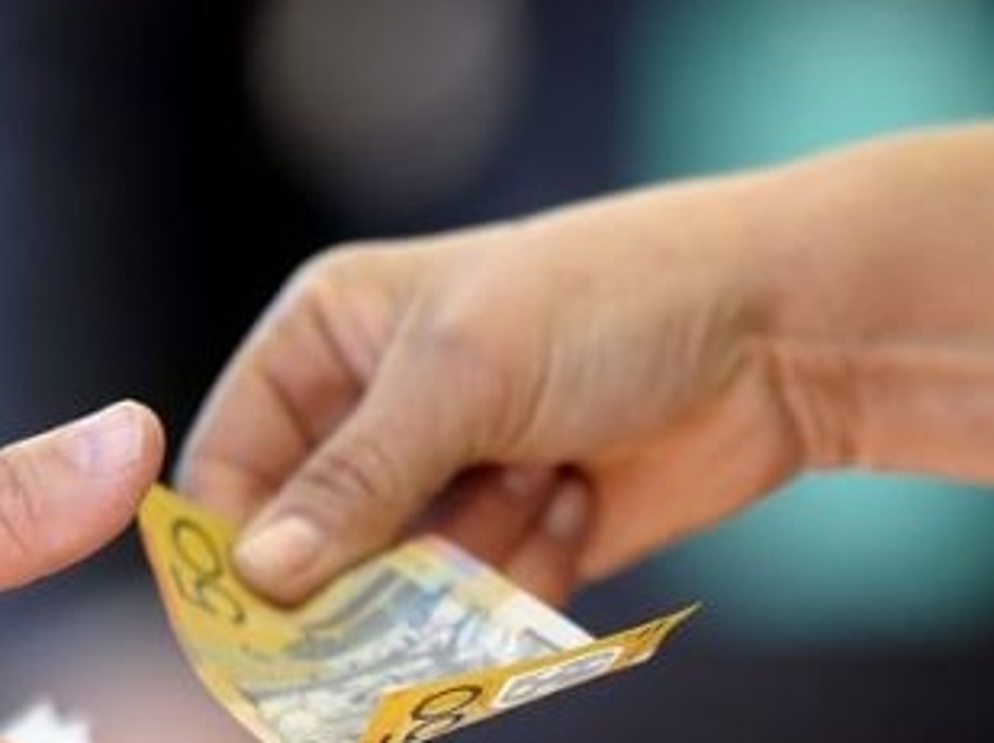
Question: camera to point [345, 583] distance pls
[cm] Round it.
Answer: 82 centimetres

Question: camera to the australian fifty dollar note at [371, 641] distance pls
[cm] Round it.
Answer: 79 centimetres

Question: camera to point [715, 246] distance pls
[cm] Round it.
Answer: 86 centimetres

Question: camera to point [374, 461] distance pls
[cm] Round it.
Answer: 83 centimetres

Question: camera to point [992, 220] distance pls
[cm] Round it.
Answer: 86 centimetres

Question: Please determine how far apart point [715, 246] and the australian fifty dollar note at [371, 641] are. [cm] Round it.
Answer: 13 centimetres

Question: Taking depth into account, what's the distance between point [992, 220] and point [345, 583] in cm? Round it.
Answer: 16 centimetres

